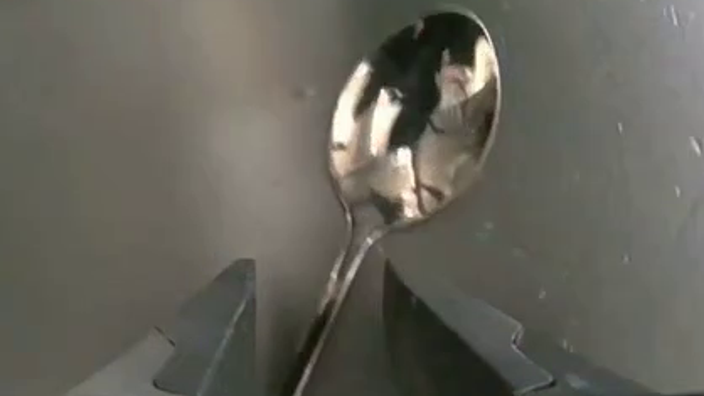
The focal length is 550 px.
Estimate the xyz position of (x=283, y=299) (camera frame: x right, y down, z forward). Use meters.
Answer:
(-0.017, 0.024, 0.132)

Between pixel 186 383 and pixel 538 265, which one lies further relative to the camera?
pixel 538 265

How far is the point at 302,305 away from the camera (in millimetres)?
132

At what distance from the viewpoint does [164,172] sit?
13.7 centimetres

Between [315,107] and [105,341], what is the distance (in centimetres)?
7.9

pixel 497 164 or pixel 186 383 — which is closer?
pixel 186 383

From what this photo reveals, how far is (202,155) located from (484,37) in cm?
7.9

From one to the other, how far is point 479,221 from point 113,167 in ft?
0.31

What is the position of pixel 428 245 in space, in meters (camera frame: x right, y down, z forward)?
(0.018, 0.011, 0.136)

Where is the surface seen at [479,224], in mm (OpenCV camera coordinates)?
(30, 6, 138)

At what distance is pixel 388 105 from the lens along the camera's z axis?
5.59 inches

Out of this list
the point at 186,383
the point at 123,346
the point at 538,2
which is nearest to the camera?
the point at 186,383

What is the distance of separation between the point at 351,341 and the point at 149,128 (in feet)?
0.24

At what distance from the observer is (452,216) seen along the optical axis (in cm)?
13.8

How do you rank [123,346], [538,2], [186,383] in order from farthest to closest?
[538,2] → [123,346] → [186,383]

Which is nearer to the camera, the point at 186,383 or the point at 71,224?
the point at 186,383

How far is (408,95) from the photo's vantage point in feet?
0.47

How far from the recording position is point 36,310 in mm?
128

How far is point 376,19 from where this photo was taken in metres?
0.15

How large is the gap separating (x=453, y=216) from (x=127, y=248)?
0.268 feet

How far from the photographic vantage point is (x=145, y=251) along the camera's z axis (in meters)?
0.13

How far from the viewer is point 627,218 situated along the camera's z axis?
0.459ft
